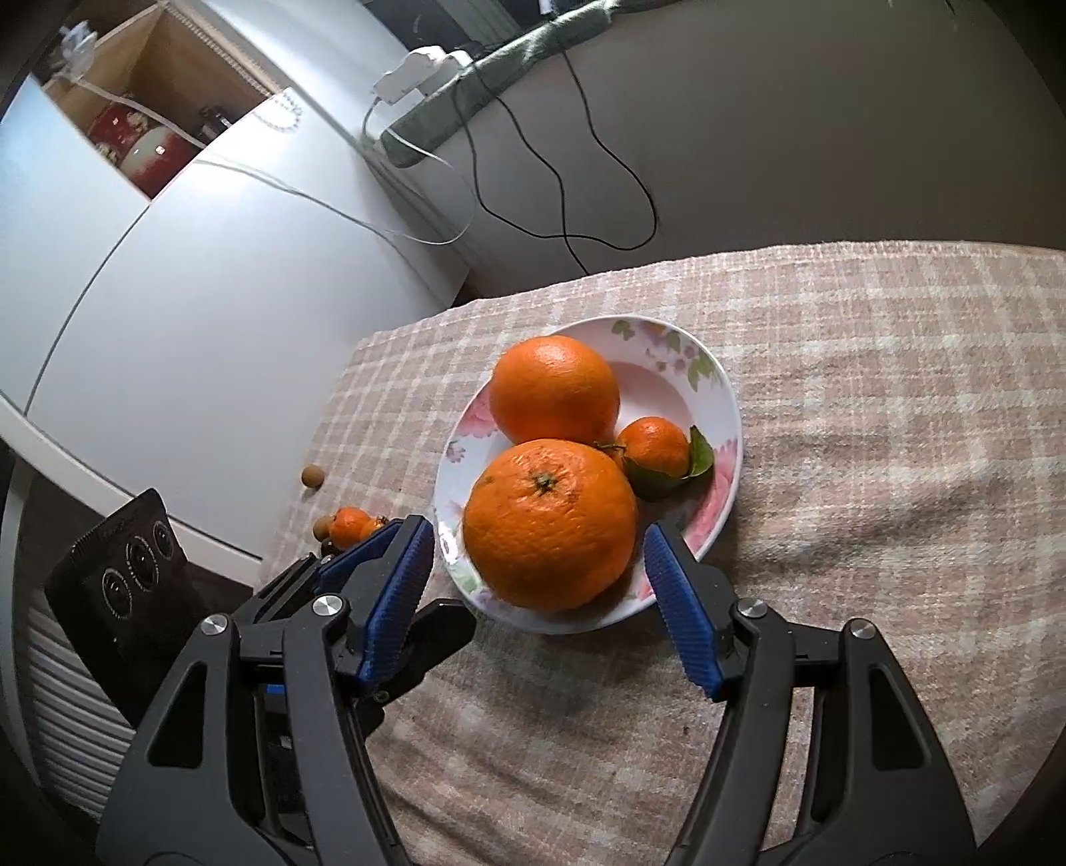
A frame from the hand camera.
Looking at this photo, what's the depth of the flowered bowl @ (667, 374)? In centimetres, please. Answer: 20.9 cm
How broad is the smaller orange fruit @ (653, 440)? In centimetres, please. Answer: 3.3 cm
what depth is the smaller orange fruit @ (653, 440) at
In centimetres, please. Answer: 17.6 cm
